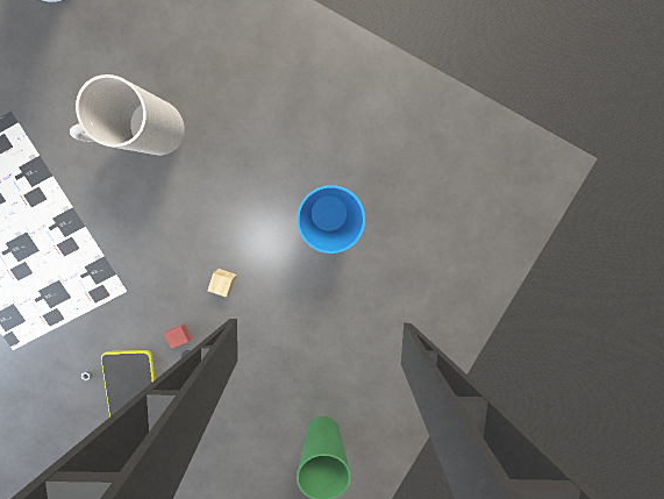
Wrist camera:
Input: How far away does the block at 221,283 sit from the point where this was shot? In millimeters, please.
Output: 486
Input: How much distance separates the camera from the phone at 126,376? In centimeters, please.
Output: 53.0
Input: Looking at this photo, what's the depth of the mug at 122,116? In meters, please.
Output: 0.441
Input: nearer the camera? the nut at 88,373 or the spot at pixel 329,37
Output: spot at pixel 329,37
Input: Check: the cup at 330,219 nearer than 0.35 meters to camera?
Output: No
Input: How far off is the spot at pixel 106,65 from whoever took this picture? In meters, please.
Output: 0.450
